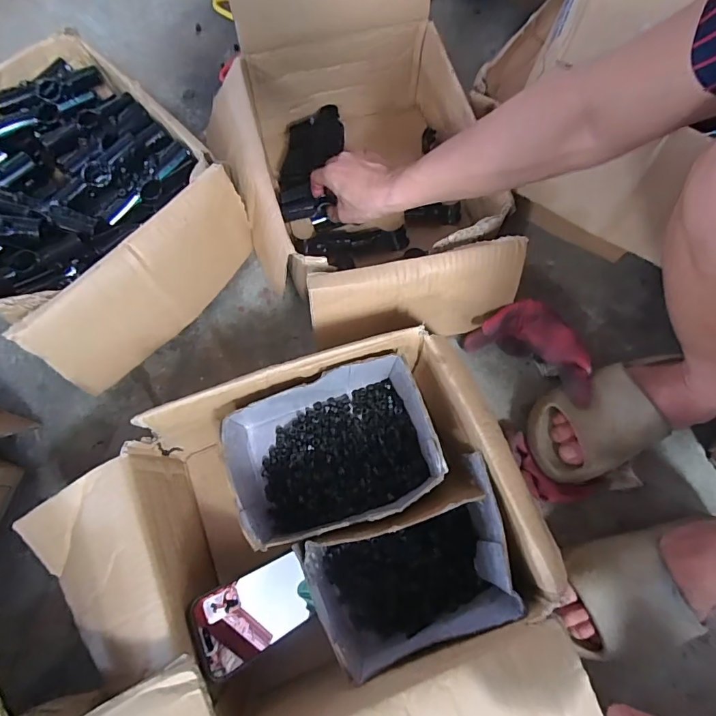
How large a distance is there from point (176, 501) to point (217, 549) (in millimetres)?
73

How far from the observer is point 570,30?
476mm

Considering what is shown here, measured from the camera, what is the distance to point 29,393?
56.1 cm

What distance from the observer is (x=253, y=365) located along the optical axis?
0.58 m

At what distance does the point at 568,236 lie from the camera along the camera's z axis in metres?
0.65

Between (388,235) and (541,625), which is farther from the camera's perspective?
(388,235)

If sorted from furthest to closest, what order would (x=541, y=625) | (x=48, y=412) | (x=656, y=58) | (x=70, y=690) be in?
(x=48, y=412), (x=70, y=690), (x=541, y=625), (x=656, y=58)

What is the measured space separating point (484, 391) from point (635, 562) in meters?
0.24

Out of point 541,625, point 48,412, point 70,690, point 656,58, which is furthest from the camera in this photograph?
point 48,412

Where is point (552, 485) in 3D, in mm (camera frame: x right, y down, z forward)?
(234, 154, 524)

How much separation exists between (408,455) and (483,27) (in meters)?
0.77

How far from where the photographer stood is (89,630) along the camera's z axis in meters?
0.41

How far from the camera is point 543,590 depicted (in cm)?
38.4

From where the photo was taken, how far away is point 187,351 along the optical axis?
1.914ft

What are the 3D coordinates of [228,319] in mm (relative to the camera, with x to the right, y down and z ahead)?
(-179, -53, 601)

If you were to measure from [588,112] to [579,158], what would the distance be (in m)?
0.04

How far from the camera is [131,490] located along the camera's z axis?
398mm

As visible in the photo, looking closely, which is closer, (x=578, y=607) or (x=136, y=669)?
(x=136, y=669)

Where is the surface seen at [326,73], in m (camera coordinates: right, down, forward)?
(-0.047, -0.417, 0.637)

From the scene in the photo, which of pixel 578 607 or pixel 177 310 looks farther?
pixel 177 310

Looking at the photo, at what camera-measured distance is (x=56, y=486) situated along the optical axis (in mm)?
514

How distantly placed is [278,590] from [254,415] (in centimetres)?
28.7

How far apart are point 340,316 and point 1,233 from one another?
1.317 feet
